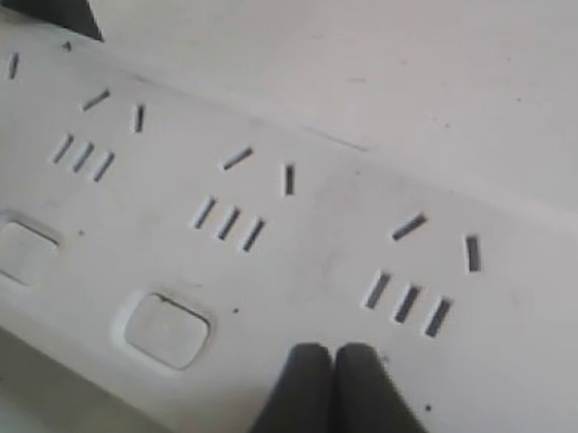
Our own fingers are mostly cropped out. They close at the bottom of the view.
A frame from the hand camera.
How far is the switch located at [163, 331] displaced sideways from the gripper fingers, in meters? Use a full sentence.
Relative to the jaws, the side-to-side position of the switch located at [163, 331] is 0.027 meters left.
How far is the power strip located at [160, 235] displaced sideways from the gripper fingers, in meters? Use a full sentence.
Relative to the jaws, the side-to-side position of the power strip located at [160, 235] is 0.029 meters left.
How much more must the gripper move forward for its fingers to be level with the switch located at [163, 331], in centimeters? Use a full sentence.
Measured along the approach axis, the fingertips are short of the switch located at [163, 331] by 1.5 centimeters.
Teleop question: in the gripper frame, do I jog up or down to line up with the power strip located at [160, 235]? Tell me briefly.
It's up in the gripper's frame.
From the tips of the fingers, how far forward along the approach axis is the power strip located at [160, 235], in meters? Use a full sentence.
In the gripper's forward direction, the gap from the tips to the power strip located at [160, 235] measures 0.028 meters.
